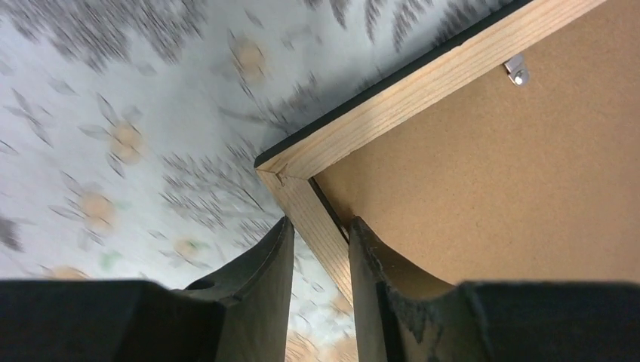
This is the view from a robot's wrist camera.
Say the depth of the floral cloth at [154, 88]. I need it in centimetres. Around 13 cm.
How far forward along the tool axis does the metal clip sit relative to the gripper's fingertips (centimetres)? About 5 cm, forward only.
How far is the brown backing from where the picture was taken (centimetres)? Its depth is about 16 cm.
